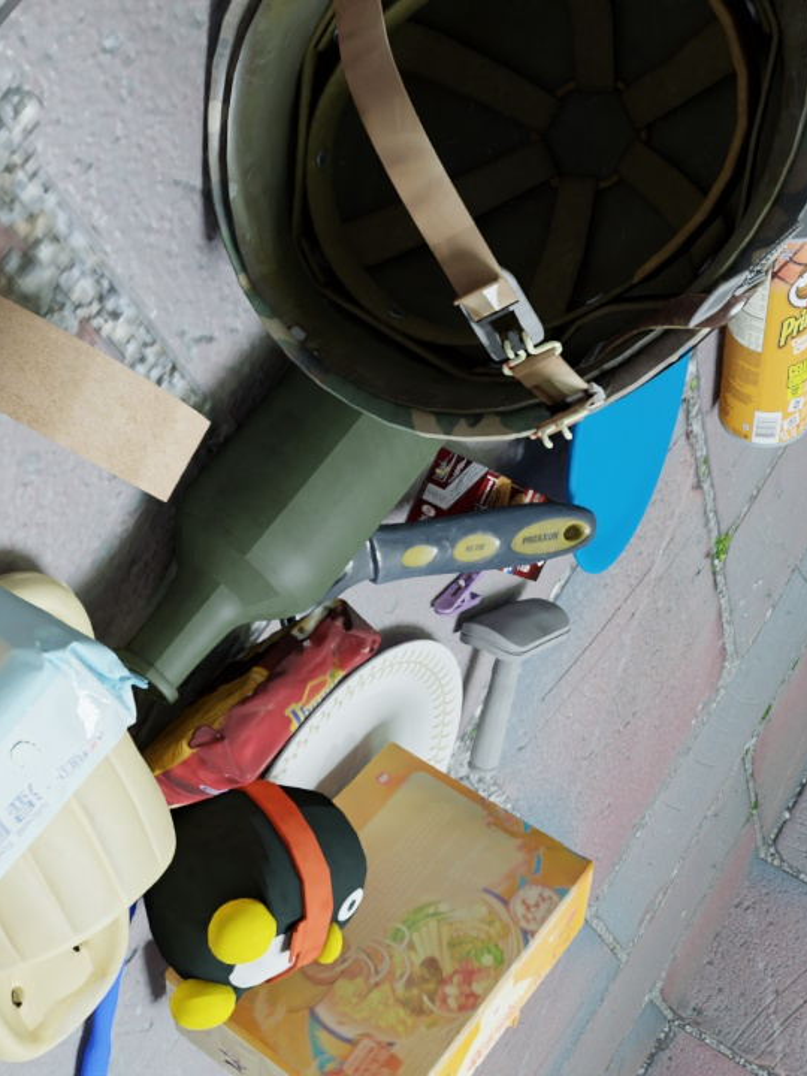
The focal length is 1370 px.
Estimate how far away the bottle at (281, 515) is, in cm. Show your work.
Edge pixels: (365, 414), (150, 687)
True size ≈ 14.5 cm
Size in pixels = sqrt((365 - 150)^2 + (687 - 414)^2) = 347 px
Distance from the camera = focal length * true size / size in pixels = 1370 * 14.5 / 347 = 57.2 cm
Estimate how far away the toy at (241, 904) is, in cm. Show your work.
Edge pixels: (224, 792), (224, 1023)
True size ≈ 11.1 cm
Size in pixels = 1023 - 792 = 231 px
Distance from the camera = focal length * true size / size in pixels = 1370 * 11.1 / 231 = 65.8 cm
